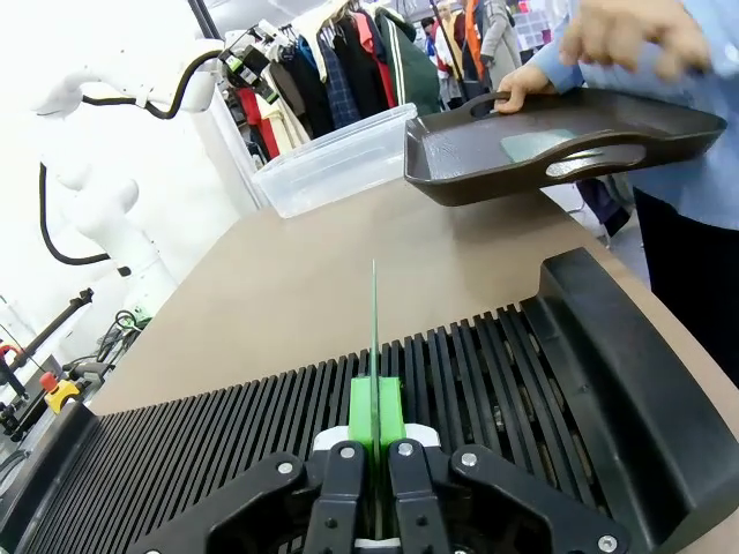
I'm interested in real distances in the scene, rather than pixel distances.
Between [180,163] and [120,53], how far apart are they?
117.1 cm

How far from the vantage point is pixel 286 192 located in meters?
0.73

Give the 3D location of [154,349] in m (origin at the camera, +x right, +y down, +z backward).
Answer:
(-0.283, 0.082, -0.492)

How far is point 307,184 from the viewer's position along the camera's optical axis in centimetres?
72.4

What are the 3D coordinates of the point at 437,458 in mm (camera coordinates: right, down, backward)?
(18, 46, -105)

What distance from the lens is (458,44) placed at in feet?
10.55

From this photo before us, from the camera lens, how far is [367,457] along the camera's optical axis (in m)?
0.11

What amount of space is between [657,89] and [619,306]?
315mm

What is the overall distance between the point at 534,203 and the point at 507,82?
0.821 ft

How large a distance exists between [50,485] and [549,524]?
385 millimetres

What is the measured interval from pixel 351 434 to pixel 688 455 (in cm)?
11.6

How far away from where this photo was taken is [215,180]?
1.89m

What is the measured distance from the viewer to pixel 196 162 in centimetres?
184.2

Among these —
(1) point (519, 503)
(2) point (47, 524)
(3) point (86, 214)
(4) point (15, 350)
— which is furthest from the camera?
(4) point (15, 350)

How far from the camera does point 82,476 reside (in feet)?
0.85

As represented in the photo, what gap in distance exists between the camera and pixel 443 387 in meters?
0.22

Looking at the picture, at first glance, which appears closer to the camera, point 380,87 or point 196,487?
point 196,487

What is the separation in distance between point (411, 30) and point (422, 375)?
188.2 cm

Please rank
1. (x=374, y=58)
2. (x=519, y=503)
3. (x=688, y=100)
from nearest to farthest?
(x=519, y=503), (x=688, y=100), (x=374, y=58)

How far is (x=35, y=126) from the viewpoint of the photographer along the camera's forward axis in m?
0.70

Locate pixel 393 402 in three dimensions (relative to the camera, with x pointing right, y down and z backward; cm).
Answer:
(0.8, 3.8, -13.4)

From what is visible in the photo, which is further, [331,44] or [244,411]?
[331,44]

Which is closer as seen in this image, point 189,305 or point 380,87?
point 189,305
